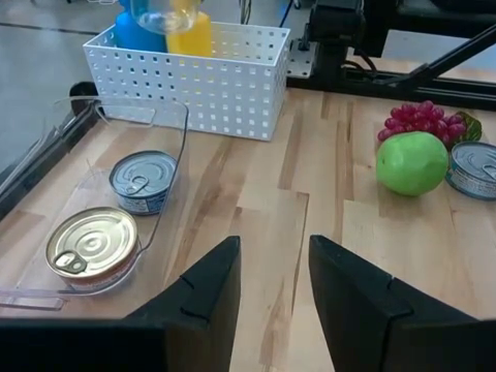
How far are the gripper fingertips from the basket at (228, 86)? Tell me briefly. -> Around 39.3 cm, I'd say.
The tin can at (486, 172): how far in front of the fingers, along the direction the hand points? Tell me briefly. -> The tin can at (486, 172) is 31.2 cm ahead.
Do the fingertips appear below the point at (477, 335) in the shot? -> No.
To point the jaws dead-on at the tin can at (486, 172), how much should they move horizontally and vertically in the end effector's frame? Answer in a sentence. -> Move the gripper 29.6 cm to the right and 6.9 cm down.
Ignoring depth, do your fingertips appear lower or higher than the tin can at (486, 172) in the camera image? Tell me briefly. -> The fingertips are lower in the camera image.
